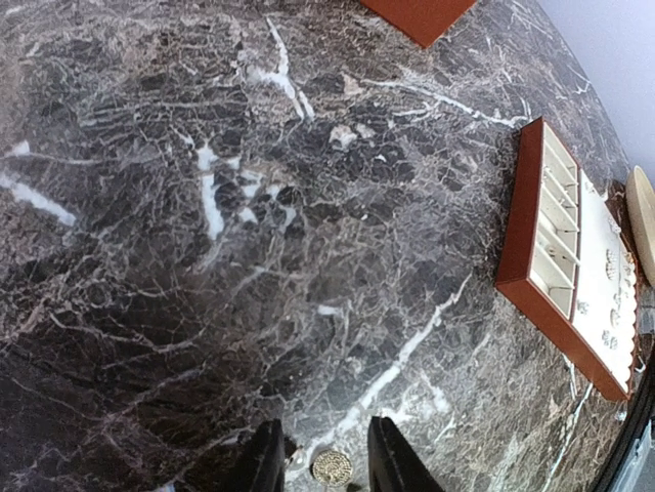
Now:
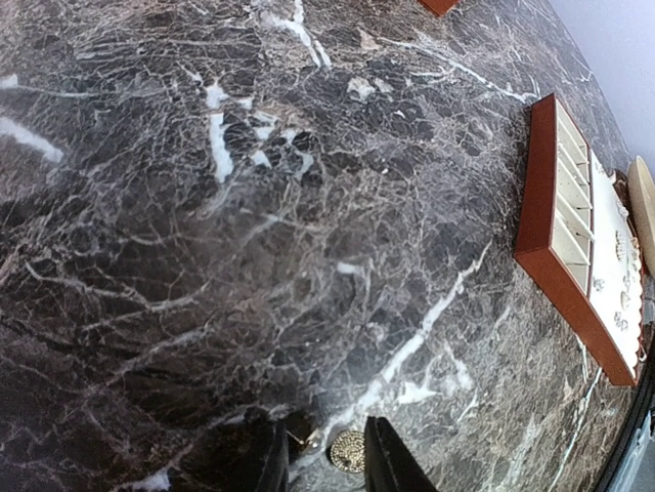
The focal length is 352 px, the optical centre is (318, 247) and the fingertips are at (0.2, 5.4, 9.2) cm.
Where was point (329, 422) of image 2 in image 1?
[311, 443]
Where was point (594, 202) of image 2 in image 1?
[581, 224]
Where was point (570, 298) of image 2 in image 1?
[553, 323]
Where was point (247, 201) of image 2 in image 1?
[236, 255]
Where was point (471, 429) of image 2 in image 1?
[448, 449]
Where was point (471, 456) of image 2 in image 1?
[449, 473]
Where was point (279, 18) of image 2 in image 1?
[265, 72]
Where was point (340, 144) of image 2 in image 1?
[321, 195]
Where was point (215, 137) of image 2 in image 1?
[207, 198]
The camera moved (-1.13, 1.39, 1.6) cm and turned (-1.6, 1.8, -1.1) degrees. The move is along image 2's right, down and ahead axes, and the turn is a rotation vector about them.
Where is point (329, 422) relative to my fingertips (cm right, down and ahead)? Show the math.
Same point in image 1: (311, 443)
Lens distortion: noticeable, but triangulation still works here
With the camera's turn undone = (311, 443) rotated by (1.6, -1.8, 1.1) degrees = (296, 430)
Shift in x = 296 − 329 = -33 px
Pixels from centre = 296 − 318 = -22 px
Depth = (focal length × move right − pixels from centre × move ahead) / shift = (352 × (-1.13) − (-22) × 1.6) / (-33) = (-397.76 − (-35.2)) / (-33) = -362.56 / (-33) = 11.0 cm
Right of the camera ≈ 0.3 cm
Down from the camera ≈ 5.9 cm
From the fingertips = (right, down, depth) − fingertips = (0.3, 5.9, 11.0) − (0.2, 5.4, 9.2) = (0.1, 0.5, 1.8) cm
Between the fingers? maybe
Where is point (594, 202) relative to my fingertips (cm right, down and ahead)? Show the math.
Same point in image 1: (581, 224)
Lens distortion: too large to triangulate
Estimated depth ≈ 20.5 cm
Right of the camera ≈ 20.5 cm
Down from the camera ≈ -3.4 cm
From the fingertips = (right, down, depth) − fingertips = (20.5, -3.4, 20.5) − (0.2, 5.4, 9.2) = (20.3, -8.8, 11.3) cm
Between the fingers? no
